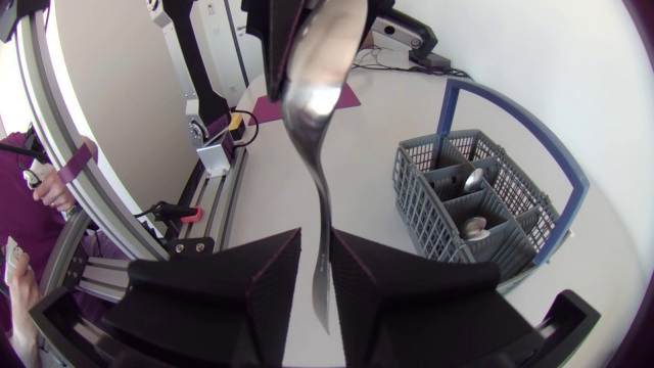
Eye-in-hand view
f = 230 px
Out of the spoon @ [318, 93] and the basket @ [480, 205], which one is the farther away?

The basket

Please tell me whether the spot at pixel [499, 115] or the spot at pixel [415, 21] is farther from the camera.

The spot at pixel [499, 115]

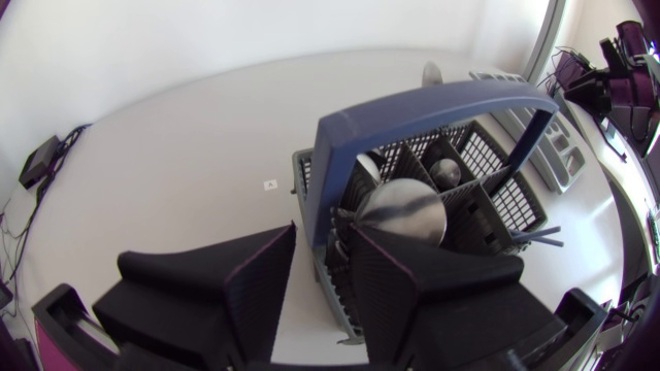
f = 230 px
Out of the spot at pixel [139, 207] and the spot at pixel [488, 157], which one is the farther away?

The spot at pixel [139, 207]

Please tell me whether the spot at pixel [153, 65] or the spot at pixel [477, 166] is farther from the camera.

The spot at pixel [153, 65]

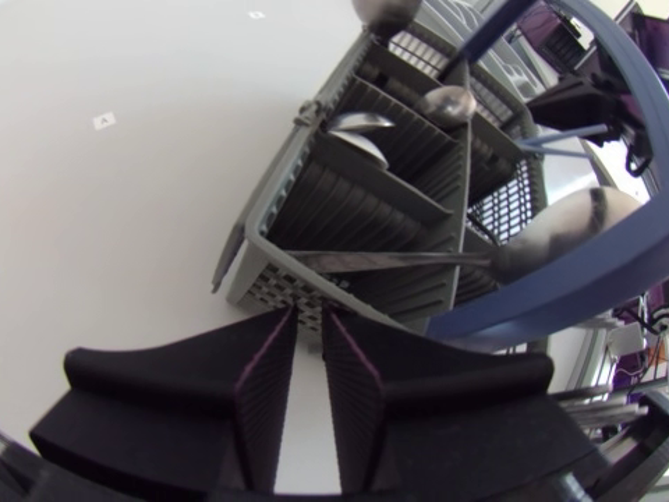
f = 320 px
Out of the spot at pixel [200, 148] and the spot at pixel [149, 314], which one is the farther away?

The spot at pixel [200, 148]

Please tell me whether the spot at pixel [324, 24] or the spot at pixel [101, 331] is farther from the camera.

The spot at pixel [324, 24]

